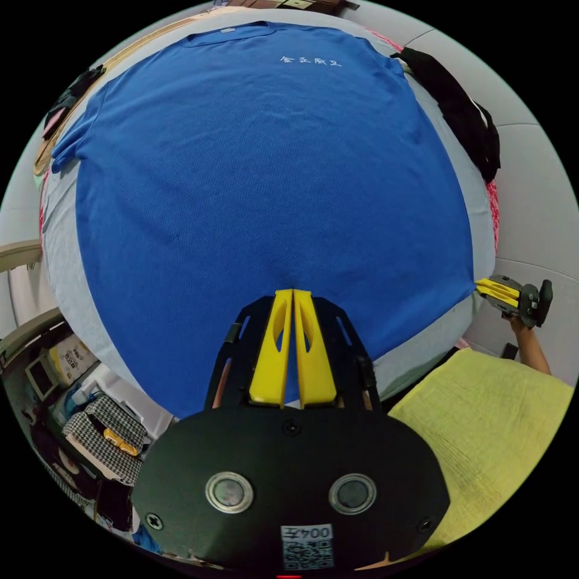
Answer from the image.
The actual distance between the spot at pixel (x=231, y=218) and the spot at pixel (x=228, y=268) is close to 0.051 m.
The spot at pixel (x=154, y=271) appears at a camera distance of 0.150 m.
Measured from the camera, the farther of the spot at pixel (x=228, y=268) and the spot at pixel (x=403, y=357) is the spot at pixel (x=403, y=357).
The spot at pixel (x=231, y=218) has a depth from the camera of 0.156 m.
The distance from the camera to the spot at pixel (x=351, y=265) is 0.190 m.
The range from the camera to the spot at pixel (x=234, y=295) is 0.174 m.
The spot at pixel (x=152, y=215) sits 0.136 m from the camera.
